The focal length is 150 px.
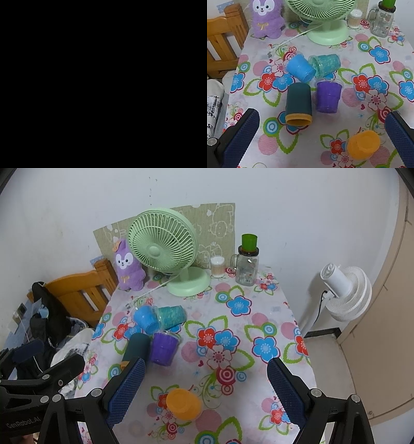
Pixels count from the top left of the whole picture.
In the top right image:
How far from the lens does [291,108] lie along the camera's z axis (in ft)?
1.205

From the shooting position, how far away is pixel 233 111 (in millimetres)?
422

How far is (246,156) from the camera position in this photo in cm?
35.1

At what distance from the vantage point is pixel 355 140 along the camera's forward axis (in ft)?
0.979

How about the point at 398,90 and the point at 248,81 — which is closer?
the point at 398,90

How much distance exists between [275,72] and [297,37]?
18.4 centimetres

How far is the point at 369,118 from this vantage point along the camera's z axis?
0.393 meters

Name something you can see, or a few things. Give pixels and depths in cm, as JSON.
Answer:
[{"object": "floral tablecloth", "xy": [381, 67], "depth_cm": 48.2}, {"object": "turquoise cup", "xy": [325, 64], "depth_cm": 42.7}, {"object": "small swab jar", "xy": [355, 18], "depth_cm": 55.9}, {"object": "blue cup", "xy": [301, 67], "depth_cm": 43.2}, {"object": "purple cup", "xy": [328, 97], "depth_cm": 37.6}, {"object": "dark teal cup", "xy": [299, 104], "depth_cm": 37.2}]

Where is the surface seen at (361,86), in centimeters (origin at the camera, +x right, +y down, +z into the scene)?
(15.7, 1.0, 44.9)

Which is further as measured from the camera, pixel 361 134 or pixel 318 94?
pixel 318 94

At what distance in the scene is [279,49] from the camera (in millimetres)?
553

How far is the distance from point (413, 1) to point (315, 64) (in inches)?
24.40

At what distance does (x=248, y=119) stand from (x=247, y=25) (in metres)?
0.647

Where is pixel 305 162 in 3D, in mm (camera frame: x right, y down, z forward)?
(-15, 197, 343)

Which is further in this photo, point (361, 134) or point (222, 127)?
point (222, 127)

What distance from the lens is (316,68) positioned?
0.437 m

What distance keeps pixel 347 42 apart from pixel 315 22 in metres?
0.155

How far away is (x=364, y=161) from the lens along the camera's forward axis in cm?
33.1
